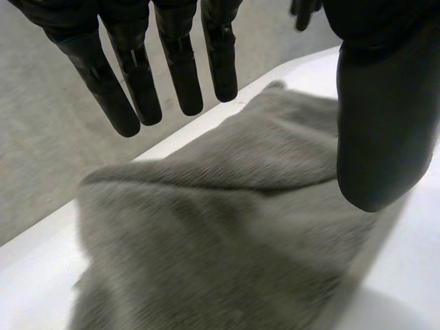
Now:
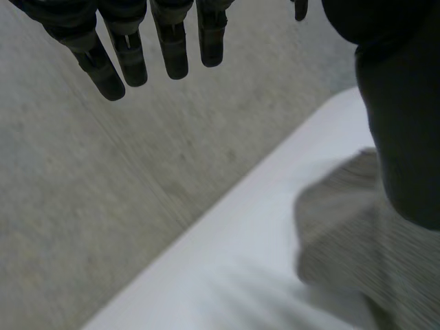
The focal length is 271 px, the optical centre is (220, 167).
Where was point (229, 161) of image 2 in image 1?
[170, 106]
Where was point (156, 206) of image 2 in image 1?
[81, 141]
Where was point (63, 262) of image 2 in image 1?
out of view
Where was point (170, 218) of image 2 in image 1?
[96, 156]
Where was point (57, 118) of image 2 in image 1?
out of view
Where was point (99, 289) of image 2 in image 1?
[1, 223]
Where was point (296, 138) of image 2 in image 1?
[243, 93]
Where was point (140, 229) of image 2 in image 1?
[59, 163]
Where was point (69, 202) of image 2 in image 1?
out of view
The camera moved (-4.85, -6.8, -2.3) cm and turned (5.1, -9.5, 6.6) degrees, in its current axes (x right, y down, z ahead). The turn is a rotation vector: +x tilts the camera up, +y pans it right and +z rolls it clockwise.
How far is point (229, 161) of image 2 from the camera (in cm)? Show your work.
In image 1: (170, 106)
Lens distortion: small
Without the rotation = (170, 106) rotated by (-5.1, 9.5, -6.6) degrees = (211, 135)
Shift in y = 135 − 161 = -26 px
Pixels from centre = 135 − 167 = -32 px
Depth = (focal length × move down − pixels from centre × move ahead) / shift = (271 × (-6.8) − (-32) × (-2.3)) / (-26) = (-1842.8 − 73.6) / (-26) = -1916.4 / (-26) = 73.7 cm
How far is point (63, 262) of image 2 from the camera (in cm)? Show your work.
In image 1: out of view, so can't triangulate
Depth ≈ 55.6 cm
